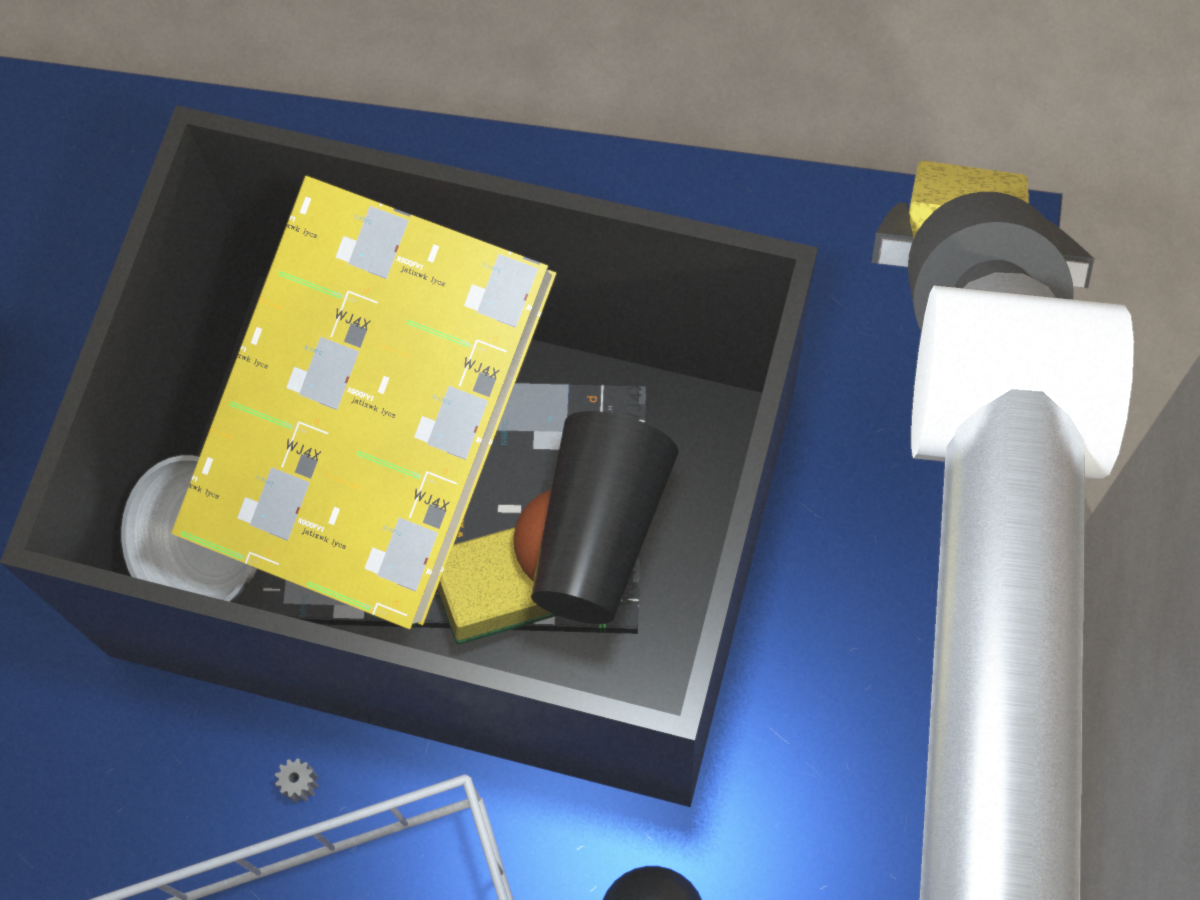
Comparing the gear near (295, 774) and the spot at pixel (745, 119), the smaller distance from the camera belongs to the gear near (295, 774).
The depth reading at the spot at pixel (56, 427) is 109 cm.
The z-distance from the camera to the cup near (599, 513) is 110 cm.
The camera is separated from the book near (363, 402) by 108 cm.
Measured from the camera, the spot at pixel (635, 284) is 120 cm away.
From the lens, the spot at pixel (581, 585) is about 109 cm away.
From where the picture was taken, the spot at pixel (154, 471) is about 116 cm away.
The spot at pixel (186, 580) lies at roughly 118 cm from the camera.
